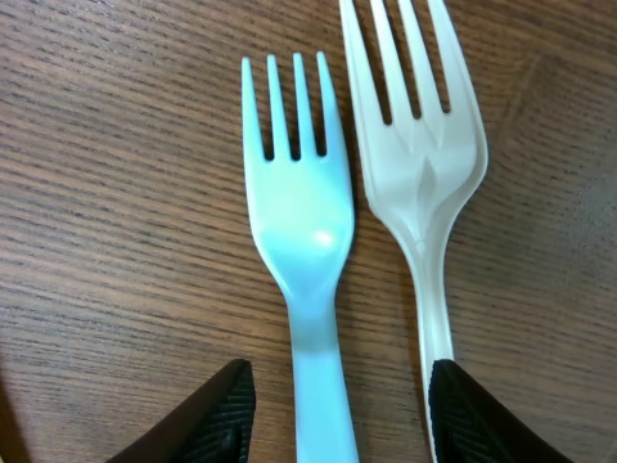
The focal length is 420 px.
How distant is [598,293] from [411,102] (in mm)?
86

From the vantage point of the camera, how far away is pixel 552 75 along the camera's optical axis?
0.10 m

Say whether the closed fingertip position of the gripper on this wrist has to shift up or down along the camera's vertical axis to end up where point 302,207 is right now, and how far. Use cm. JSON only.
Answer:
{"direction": "up", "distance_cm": 4.0}

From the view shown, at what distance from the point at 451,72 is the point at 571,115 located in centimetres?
3.6

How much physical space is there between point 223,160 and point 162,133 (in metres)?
0.01

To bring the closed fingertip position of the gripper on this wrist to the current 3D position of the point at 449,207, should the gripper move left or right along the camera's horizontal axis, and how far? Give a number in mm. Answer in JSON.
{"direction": "right", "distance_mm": 26}

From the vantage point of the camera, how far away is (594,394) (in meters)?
0.14

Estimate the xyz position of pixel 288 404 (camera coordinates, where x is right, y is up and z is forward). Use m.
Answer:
(-0.006, -0.055, 0.132)

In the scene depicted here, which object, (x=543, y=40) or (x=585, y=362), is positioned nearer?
(x=543, y=40)

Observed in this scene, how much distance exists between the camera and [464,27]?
0.09 metres

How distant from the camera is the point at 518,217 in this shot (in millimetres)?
111

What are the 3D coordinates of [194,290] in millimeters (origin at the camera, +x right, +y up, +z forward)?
(-31, -16, 117)

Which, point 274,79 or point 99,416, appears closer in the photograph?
point 274,79

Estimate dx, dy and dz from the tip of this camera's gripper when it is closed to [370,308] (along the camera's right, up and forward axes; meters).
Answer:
(0.010, 0.012, 0.025)

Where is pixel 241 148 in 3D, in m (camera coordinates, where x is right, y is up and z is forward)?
(-0.016, 0.020, 0.103)

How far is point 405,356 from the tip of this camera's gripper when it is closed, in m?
0.04

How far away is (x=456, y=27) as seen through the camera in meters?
0.09

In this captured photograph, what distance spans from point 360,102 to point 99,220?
0.233 feet

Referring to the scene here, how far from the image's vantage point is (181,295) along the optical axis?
0.12 metres

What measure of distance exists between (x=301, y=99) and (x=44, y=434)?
12.7 centimetres

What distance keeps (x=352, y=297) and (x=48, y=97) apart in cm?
8.9

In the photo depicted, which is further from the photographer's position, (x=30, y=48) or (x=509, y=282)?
(x=509, y=282)

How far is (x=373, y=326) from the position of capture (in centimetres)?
12.2

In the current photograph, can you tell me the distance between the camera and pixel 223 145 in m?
0.10

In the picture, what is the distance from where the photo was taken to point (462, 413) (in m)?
0.07
